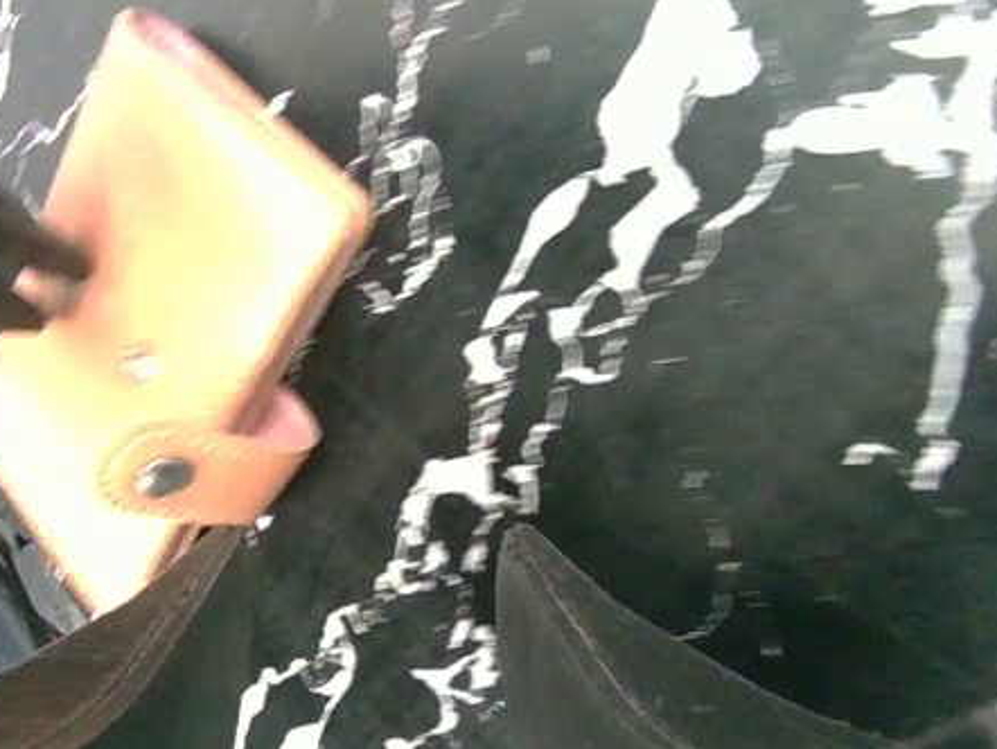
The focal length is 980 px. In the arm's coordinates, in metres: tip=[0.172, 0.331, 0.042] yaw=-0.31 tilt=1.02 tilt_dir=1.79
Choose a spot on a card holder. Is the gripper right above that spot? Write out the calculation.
Card holder: at (145, 434)
Where the gripper would land: (477, 521)
Gap right in the picture ≈ -0.042 m
Gap up in the picture ≈ 0.016 m
Picture right, in the arm's axes = (cos(yaw), sin(yaw)) = (cos(-0.31), sin(-0.31)) = (0.952, -0.305)
Picture up, in the arm's axes = (-sin(yaw), cos(yaw)) = (0.305, 0.952)
Move = gap right × picture right + gap up × picture up = -0.042 × (0.952, -0.305) + 0.016 × (0.305, 0.952) = (-0.035, 0.028) m
New position = tip + move = (0.172, 0.331) + (-0.035, 0.028) = (0.137, 0.359) m
Length of the move = √((-0.035)² + 0.028²) = 0.045 m
Lined up (within 0.02 m)? 0.045 ≥ 0.02, so no
